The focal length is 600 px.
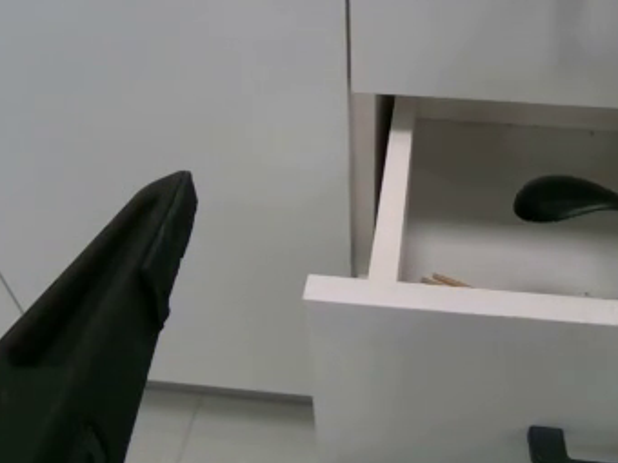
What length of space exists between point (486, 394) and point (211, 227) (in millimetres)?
309

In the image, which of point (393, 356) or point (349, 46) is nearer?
point (393, 356)

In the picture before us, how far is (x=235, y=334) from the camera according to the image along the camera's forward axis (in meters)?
0.638

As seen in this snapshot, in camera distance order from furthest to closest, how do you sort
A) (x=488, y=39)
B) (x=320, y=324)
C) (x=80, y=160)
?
(x=80, y=160) > (x=488, y=39) > (x=320, y=324)

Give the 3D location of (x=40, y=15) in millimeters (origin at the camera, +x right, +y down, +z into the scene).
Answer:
(-188, -153, 443)

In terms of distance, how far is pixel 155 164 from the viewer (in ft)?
1.672

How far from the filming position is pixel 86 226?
569mm

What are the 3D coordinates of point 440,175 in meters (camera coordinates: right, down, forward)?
(0.139, -0.059, 0.618)

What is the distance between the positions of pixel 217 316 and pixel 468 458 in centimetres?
32.7

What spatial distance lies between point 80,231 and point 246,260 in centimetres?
15.4

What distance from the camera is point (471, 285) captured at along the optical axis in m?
0.520

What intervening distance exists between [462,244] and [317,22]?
253 millimetres

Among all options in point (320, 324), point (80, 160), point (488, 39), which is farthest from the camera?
point (80, 160)

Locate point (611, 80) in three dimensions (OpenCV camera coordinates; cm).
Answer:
(21.3, -10.6, 39.6)

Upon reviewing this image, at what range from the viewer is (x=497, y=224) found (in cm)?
56.9

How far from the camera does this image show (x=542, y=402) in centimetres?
30.8

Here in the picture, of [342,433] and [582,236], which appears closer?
[342,433]

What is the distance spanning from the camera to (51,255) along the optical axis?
0.602 m

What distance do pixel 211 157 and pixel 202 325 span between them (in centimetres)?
21.3

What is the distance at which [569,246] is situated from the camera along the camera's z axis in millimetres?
542

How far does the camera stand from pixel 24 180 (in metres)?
0.546

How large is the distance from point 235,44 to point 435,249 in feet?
0.837
